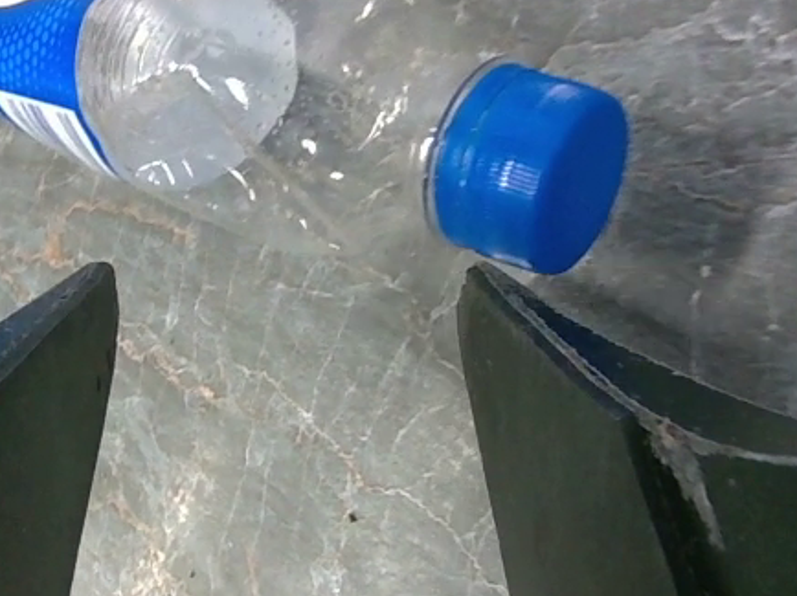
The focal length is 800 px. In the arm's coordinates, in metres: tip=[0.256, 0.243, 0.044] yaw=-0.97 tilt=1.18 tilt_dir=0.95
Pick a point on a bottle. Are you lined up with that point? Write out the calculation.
Bottle: at (248, 74)
Spot straight below the gripper: (395, 283)
Offset right in the image: about 0.011 m (measured parallel to the ground, though from here the point appears left of the landing spot)
Offset up in the image: about 0.032 m
Image right, in the arm's axes = (cos(yaw), sin(yaw)) = (cos(-0.97), sin(-0.97)) = (0.565, -0.825)
Image up, in the arm's axes = (-sin(yaw), cos(yaw)) = (0.825, 0.565)
Move = offset right * image right + offset up * image up = 0.011 * (0.565, -0.825) + 0.032 * (0.825, 0.565) = (0.033, 0.009) m
Target = tip + move = (0.256, 0.243) + (0.033, 0.009) = (0.289, 0.252) m
Length of the move = sqrt(0.033^2 + 0.009^2) = 0.034 m
Lined up (within 0.02 m)? 0.034 >= 0.02, so no
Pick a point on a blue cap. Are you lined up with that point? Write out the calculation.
Blue cap: at (535, 140)
Spot straight below the gripper: (395, 283)
Offset right in the image: about 0.055 m
Offset up in the image: about 0.017 m
Image right, in the arm's axes = (cos(yaw), sin(yaw)) = (cos(-0.97), sin(-0.97)) = (0.565, -0.825)
Image up, in the arm's axes = (-sin(yaw), cos(yaw)) = (0.825, 0.565)
Move = offset right * image right + offset up * image up = 0.055 * (0.565, -0.825) + 0.017 * (0.825, 0.565) = (0.045, -0.036) m
Target = tip + move = (0.256, 0.243) + (0.045, -0.036) = (0.301, 0.207) m
Length of the move = sqrt(0.045^2 + (-0.036)^2) = 0.058 m
Lined up (within 0.02 m)? 0.058 >= 0.02, so no
